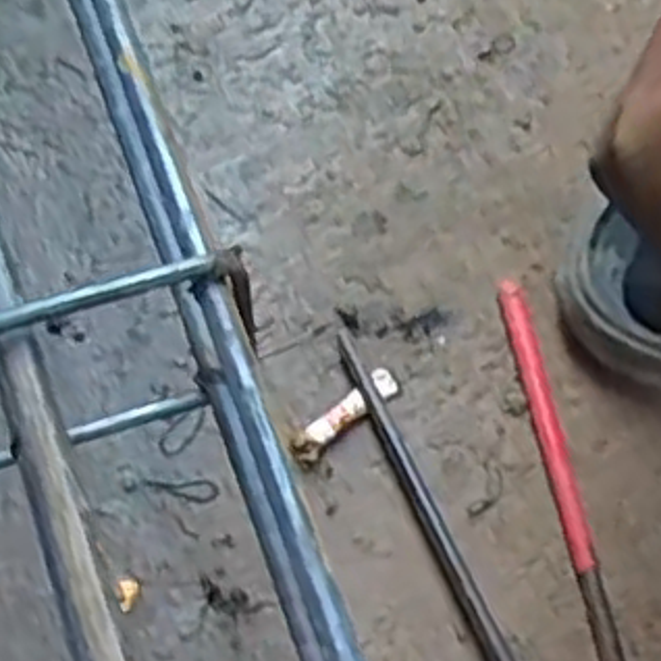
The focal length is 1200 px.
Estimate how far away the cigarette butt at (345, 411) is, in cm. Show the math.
Edges: (295, 457), (394, 376)
True span ≈ 4.9 cm
Span in pixels = √((394 − 295)² + (457 − 376)²) = 128 px
Distance = focal length × true span / span in pixels = 1200 × 4.9 / 128 = 45.9 cm
